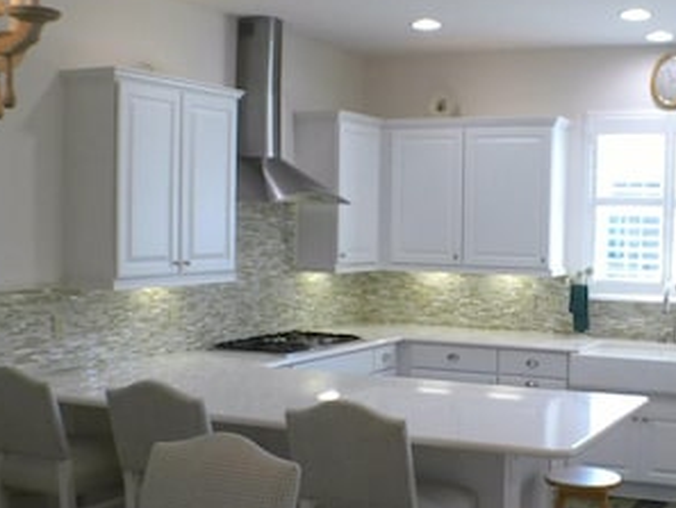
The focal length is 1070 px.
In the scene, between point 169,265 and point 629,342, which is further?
point 629,342

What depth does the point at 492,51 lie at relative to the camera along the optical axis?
6.85m

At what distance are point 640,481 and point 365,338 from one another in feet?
5.93

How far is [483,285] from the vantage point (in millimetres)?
6955

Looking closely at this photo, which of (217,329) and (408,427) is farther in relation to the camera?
(217,329)

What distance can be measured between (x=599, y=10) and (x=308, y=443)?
3.03 m

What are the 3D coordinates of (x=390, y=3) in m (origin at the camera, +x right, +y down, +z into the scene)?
(0.27, -1.25, 5.43)

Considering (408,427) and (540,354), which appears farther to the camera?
(540,354)

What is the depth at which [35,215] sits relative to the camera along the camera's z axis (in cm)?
484

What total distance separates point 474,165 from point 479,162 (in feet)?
0.11

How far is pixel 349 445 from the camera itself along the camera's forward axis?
3.35m

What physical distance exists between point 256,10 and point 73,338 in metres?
1.99

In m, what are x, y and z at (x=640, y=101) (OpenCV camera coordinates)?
(1.87, -0.95, 6.48)

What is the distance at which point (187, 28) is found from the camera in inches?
223

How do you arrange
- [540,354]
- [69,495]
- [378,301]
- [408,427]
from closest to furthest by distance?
[408,427] → [69,495] → [540,354] → [378,301]

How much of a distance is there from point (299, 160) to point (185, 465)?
13.3 ft

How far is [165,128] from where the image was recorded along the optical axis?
16.6 ft

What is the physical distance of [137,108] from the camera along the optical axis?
16.1 ft

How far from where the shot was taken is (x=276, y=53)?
5.99m

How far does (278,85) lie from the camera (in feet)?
19.7

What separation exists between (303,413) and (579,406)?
1095 millimetres

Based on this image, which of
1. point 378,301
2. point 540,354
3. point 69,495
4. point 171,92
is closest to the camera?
point 69,495

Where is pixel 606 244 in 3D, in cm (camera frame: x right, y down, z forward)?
(171, -6, 667)
